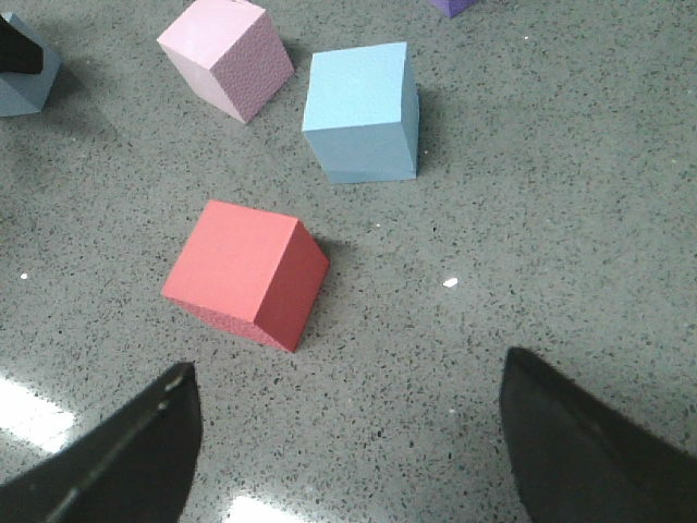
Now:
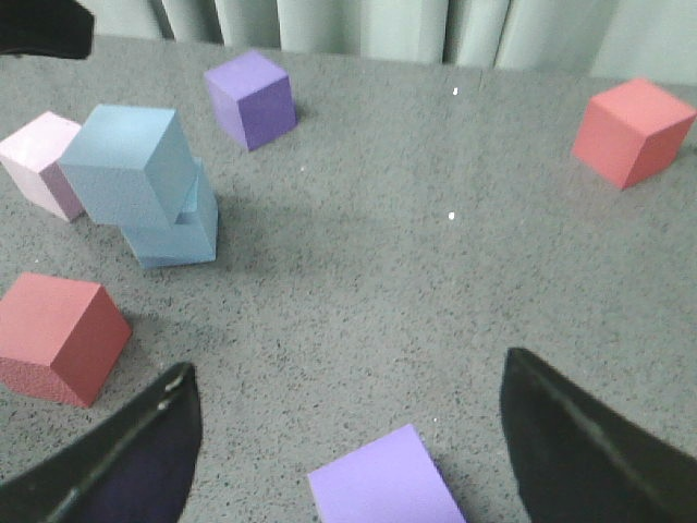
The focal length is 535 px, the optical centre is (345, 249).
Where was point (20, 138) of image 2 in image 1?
[185, 24]
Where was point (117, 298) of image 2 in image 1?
[308, 220]
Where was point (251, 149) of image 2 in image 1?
[453, 15]
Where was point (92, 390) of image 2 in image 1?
[294, 335]
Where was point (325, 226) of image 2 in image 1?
[565, 122]
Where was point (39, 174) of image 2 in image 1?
[210, 70]
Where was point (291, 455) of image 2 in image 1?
hidden
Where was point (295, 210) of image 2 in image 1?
[521, 101]
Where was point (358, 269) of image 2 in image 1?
[621, 187]
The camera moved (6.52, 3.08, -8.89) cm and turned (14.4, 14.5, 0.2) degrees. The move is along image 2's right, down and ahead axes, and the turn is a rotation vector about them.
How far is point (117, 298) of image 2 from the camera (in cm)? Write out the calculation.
Match in image 1: (308, 220)
Lens distortion: small
Corrected for the turn = (308, 220) rotated by (-14.4, -14.5, -0.2) degrees = (164, 359)
Disparity in y = 359 - 298 = 61 px
Pixels from centre = 359 - 249 = 110 px
Depth = (focal length · move down - pixels from centre · move ahead) / disparity = (535 · 3.08 - 110 · (-8.89)) / 61 = (1647.8 - (-977.9)) / 61 = 2625.7 / 61 = 43.0 cm
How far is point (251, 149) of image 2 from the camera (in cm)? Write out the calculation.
Match in image 1: (453, 15)
Lens distortion: small
Corrected for the turn = (453, 15) rotated by (-14.4, -14.5, -0.2) degrees = (312, 165)
Disparity in x = 312 - 251 = 61 px
Pixels from centre = 312 - 345 = -33 px
Depth = (focal length · move right - pixels from centre · move ahead) / disparity = (535 · 6.52 - (-33) · (-8.89)) / 61 = (3488.2 - 293.37) / 61 = 3194.83 / 61 = 52.4 cm
